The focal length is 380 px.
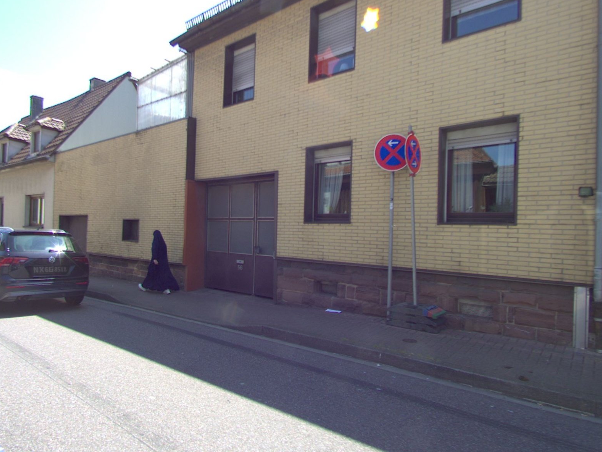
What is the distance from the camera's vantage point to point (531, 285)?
17.6 feet

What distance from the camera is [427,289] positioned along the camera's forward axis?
6142 millimetres

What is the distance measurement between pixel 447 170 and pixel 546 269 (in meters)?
1.86

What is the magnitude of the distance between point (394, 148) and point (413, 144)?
286 millimetres

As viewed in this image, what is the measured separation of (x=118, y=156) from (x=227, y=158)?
15.6 feet

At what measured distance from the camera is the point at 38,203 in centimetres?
1572

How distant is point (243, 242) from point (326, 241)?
265cm

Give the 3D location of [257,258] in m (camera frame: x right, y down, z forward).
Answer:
(-1.02, 0.72, 8.86)

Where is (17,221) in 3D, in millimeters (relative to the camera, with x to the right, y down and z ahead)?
(-12948, -197, 16542)

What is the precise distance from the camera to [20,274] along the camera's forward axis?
6114 millimetres

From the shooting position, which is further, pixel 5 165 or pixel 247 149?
pixel 5 165

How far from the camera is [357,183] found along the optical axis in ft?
25.0

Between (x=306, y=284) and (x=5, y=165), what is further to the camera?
(x=5, y=165)

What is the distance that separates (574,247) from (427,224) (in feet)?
5.96

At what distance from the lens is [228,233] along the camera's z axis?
9.45 metres

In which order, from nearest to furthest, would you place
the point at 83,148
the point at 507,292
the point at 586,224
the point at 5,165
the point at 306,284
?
the point at 586,224 → the point at 507,292 → the point at 306,284 → the point at 83,148 → the point at 5,165

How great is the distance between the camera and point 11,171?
16.4 m

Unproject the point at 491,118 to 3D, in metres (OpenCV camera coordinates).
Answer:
(2.68, -1.48, 5.71)

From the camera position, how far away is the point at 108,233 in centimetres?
1184

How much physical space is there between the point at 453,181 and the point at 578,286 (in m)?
2.09

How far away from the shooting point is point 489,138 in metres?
5.96

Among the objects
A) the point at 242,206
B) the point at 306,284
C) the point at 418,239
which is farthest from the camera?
the point at 242,206

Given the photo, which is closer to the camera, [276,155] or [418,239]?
[418,239]
